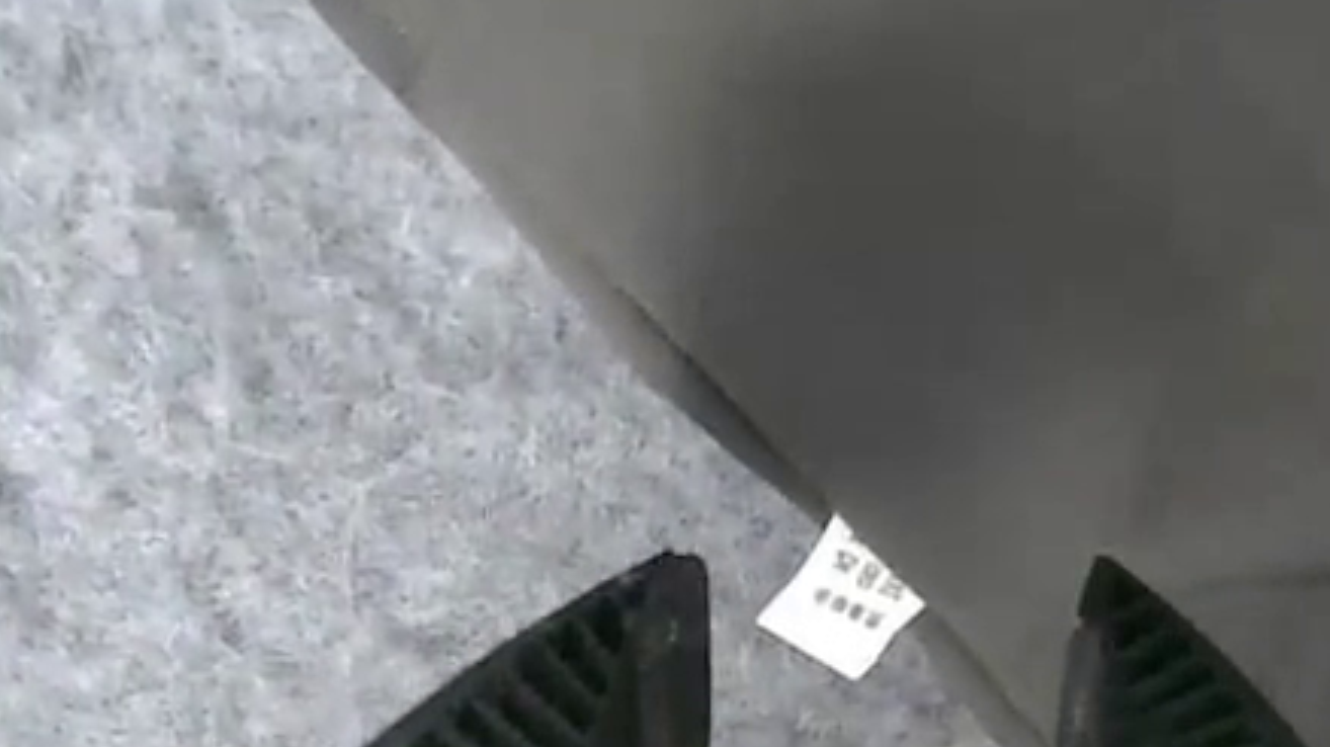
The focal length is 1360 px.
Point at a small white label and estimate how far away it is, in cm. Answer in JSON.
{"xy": [842, 596], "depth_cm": 13.9}
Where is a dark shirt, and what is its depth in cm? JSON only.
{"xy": [1027, 101], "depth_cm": 12.6}
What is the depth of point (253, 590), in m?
0.208
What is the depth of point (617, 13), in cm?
12.2
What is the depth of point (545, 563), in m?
0.206
